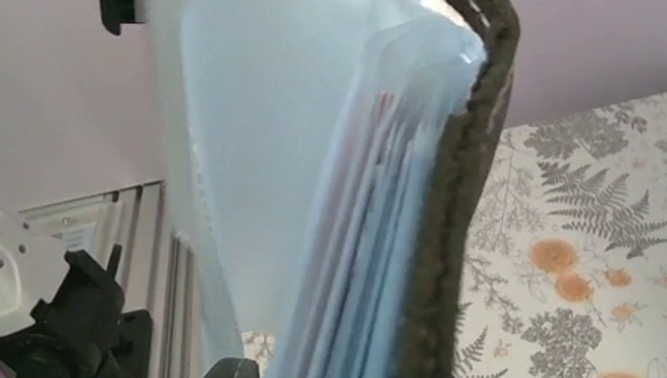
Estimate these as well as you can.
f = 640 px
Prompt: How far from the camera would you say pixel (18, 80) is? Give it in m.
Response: roughly 0.664 m

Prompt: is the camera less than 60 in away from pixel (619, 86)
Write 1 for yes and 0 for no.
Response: 1

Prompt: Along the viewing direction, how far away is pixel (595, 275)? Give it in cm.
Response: roughly 55.3 cm

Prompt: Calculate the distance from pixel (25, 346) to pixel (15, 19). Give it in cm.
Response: roughly 36.3 cm

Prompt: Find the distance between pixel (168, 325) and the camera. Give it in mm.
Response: roughly 592 mm

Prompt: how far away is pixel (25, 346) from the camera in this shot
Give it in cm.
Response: roughly 41.7 cm

